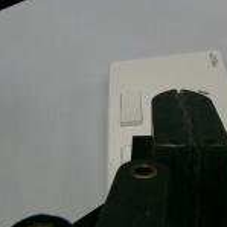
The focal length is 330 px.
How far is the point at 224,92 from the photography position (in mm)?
216

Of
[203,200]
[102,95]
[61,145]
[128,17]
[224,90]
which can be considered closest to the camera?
[203,200]

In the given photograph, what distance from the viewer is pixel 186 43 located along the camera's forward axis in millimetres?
290

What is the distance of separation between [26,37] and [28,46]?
0.051 ft

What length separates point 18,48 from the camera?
0.328 m

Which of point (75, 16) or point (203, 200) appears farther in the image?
point (75, 16)

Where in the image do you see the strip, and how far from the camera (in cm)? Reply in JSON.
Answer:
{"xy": [133, 102], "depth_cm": 22.3}

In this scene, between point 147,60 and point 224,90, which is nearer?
point 224,90

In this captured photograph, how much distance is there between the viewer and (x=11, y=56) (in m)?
0.320

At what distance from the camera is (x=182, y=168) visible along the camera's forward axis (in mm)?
76

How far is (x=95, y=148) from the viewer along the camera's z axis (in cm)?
23.8

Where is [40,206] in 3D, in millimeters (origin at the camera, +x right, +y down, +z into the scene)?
(-45, 58, 219)

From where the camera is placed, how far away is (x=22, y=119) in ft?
0.881

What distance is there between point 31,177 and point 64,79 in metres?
0.091

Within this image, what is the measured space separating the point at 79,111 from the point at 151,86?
0.063 metres

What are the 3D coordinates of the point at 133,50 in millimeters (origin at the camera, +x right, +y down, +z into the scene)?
(19, -57, 297)

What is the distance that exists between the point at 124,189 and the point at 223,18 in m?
0.281

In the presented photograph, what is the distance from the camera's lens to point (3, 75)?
30.5 centimetres
